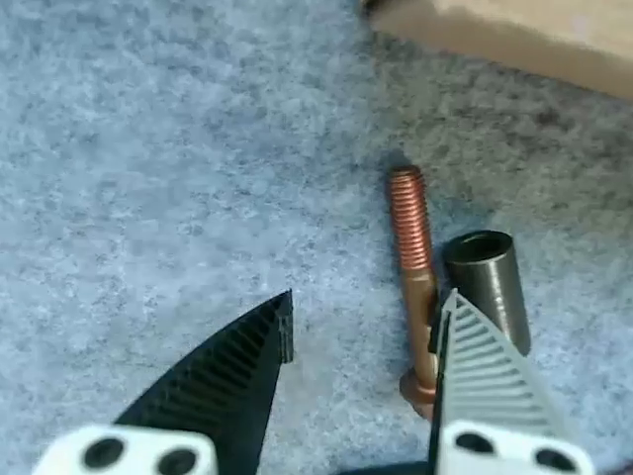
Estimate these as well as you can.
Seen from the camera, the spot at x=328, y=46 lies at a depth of 10 centimetres.
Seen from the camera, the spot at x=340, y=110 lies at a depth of 10 centimetres.
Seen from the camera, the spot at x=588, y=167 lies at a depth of 11 centimetres.
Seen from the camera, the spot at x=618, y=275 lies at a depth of 12 centimetres.
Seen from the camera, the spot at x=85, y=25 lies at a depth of 10 centimetres.
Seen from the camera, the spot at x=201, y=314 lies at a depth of 13 centimetres.
